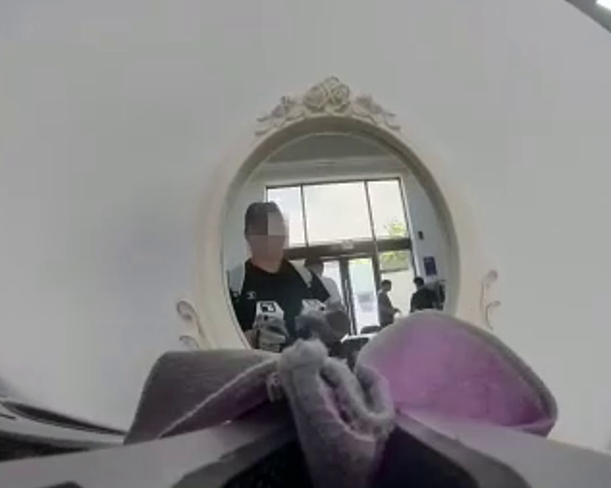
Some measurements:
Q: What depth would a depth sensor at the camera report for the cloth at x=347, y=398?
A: ~0.078 metres
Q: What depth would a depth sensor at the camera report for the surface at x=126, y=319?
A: ~0.530 metres
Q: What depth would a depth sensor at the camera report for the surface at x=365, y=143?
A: ~0.620 metres
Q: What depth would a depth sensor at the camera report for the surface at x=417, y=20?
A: ~0.673 metres
